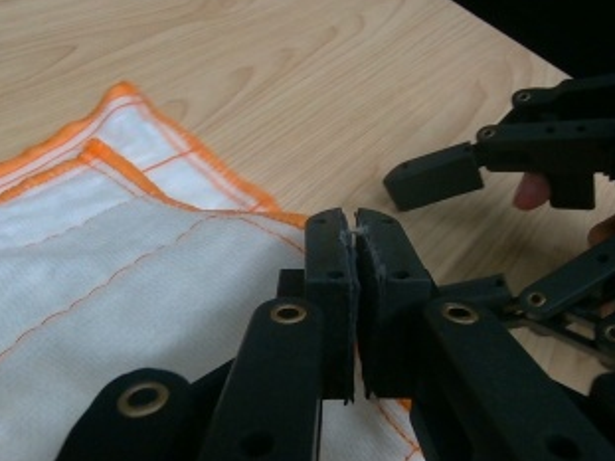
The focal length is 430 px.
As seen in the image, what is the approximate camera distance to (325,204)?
205mm

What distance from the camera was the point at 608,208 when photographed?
0.842ft

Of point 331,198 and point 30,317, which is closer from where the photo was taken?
point 30,317

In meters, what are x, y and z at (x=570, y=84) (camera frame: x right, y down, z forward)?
(0.106, -0.059, 0.172)

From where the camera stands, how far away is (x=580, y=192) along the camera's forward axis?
0.181 m

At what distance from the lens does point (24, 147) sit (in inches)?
7.15

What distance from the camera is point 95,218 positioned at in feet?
0.555

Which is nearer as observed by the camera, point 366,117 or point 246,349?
point 246,349

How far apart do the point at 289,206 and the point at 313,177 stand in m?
0.024

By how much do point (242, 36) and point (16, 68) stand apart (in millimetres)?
123

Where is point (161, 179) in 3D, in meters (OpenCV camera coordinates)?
(-0.065, -0.023, 0.190)

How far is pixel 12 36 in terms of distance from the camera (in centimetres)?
21.7

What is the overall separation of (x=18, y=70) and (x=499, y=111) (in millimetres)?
282

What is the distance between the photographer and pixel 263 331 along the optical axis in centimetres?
6.8

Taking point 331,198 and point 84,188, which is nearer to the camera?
point 84,188

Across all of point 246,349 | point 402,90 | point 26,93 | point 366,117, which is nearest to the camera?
point 246,349

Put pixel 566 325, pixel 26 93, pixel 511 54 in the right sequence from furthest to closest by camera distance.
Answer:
pixel 511 54
pixel 26 93
pixel 566 325

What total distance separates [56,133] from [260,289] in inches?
4.65

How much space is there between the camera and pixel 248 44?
261 millimetres

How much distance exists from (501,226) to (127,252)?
0.183 meters

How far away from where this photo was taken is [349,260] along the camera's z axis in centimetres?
8.9

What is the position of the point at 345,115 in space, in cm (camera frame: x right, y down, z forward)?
(2.2, -6.6, 24.6)

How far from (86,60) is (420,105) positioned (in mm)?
191
